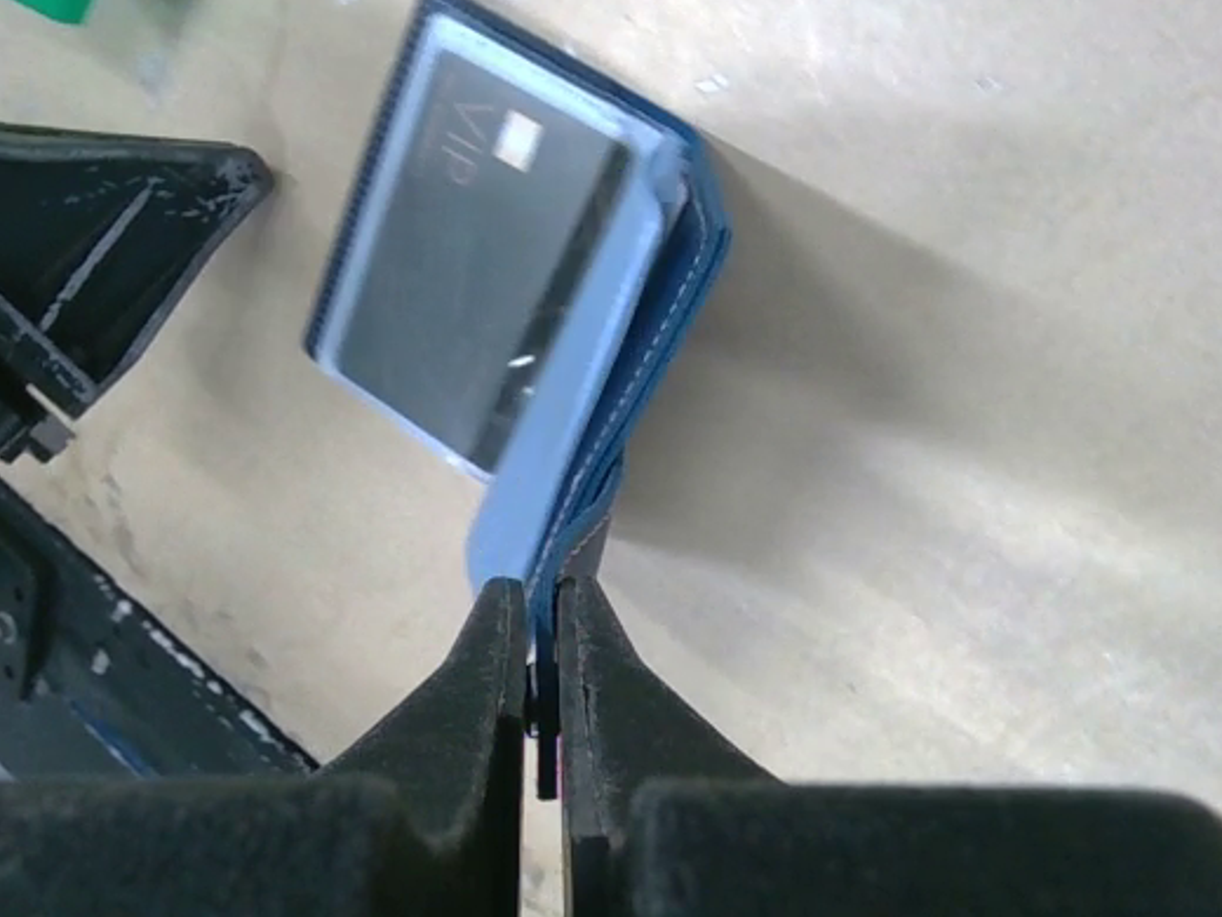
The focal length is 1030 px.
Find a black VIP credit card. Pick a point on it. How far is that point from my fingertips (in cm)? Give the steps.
Where the fingertips would meet: pixel (543, 596), depth ≈ 15.0 cm
Black VIP credit card: pixel (511, 179), depth ≈ 23.5 cm
Ahead = object depth − fingertip depth = 23.5 − 15.0 = 8.5 cm
Right of the fingertips ≈ -0.8 cm
Down from the fingertips ≈ -8.7 cm
Total distance = √(ahead² + right² + down²) = √(8.5² + (-0.8)² + (-8.7)²) = 12.2 cm
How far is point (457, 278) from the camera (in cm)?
24.8
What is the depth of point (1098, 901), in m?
0.03
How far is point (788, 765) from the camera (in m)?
0.24
